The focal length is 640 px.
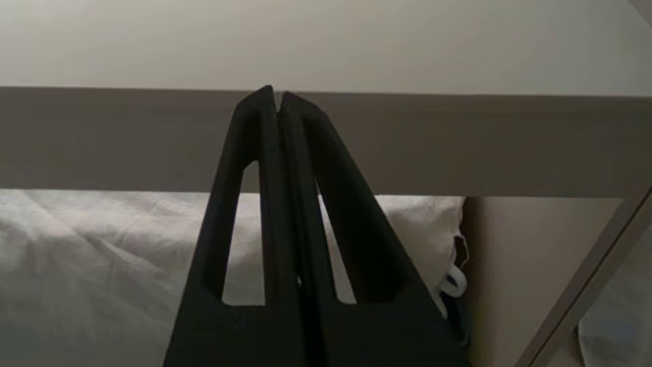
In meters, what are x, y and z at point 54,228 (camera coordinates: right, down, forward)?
(-0.303, 0.051, 0.687)

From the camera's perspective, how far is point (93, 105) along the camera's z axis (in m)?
0.384

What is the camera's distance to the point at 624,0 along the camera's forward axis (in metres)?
0.510

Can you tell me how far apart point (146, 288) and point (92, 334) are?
3.75 inches

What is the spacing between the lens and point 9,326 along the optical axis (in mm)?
723

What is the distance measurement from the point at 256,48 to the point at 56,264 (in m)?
0.412

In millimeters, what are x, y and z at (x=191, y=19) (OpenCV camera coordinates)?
(-94, -115, 438)

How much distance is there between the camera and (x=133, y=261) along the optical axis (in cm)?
69.7

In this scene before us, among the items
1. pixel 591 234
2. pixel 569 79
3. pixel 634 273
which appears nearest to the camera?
pixel 569 79

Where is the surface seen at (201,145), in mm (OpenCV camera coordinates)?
(-82, -25, 417)

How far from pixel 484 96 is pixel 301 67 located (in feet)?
0.372

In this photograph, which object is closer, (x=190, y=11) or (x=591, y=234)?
(x=190, y=11)

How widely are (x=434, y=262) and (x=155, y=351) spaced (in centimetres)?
33.3

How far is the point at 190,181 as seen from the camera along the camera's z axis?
1.444 ft

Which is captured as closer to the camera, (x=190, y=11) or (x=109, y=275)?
(x=190, y=11)

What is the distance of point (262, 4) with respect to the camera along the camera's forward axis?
18.06 inches

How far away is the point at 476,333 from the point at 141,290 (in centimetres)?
38.9

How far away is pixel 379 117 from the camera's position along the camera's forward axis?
41.6 centimetres

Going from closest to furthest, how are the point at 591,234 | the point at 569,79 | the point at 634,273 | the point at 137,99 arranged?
1. the point at 137,99
2. the point at 569,79
3. the point at 591,234
4. the point at 634,273

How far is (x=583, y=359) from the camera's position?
87.2 centimetres

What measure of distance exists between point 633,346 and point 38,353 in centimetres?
70.3

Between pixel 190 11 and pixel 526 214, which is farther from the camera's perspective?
pixel 526 214

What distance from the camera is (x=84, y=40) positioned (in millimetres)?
408
